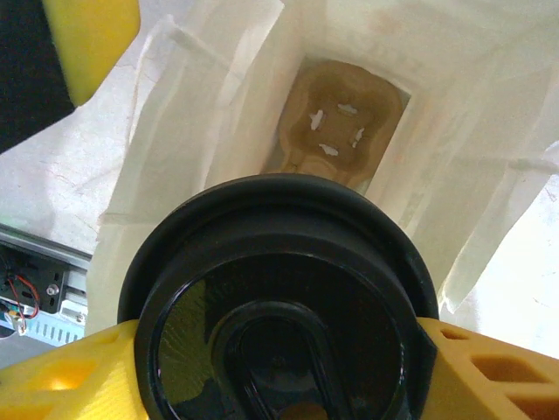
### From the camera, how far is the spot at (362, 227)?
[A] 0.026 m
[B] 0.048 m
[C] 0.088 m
[C]

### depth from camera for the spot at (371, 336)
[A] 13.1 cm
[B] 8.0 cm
[B]

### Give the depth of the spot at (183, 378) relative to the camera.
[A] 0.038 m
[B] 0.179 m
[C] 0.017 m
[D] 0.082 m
[D]

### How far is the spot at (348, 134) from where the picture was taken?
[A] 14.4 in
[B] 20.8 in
[A]

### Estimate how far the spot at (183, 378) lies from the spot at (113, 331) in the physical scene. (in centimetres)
2.1 cm.

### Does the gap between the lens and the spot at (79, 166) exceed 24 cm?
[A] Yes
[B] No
[A]

